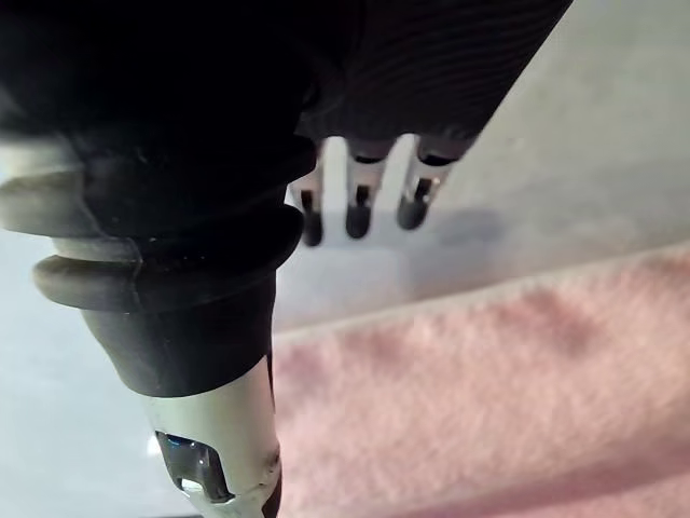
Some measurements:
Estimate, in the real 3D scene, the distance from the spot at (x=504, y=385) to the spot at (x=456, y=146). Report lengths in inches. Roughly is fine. That's roughly 6 in.
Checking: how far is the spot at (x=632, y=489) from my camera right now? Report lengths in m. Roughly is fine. I'd estimate 0.21 m.
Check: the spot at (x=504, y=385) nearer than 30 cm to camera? yes
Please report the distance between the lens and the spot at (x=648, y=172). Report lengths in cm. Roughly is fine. Somewhere near 23 cm.
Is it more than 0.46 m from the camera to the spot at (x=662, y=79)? no
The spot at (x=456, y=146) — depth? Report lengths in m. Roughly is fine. The camera is 0.12 m from the spot at (x=456, y=146).
